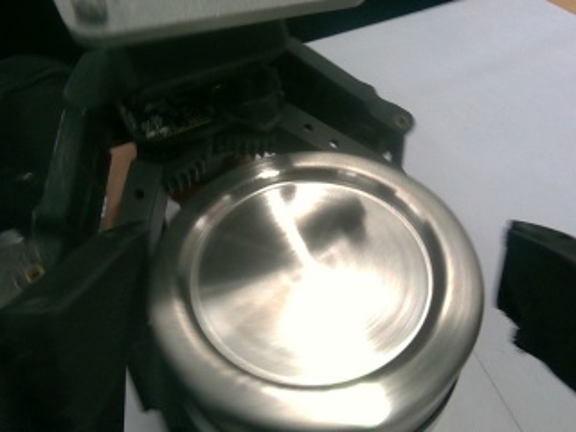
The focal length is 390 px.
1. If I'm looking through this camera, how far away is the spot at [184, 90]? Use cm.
10.9
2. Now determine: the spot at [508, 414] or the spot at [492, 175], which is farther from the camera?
spot at [492, 175]
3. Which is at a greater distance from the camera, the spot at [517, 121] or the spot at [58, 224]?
spot at [517, 121]
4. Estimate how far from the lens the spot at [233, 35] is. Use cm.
9.9
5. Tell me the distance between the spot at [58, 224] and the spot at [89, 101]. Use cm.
3.5
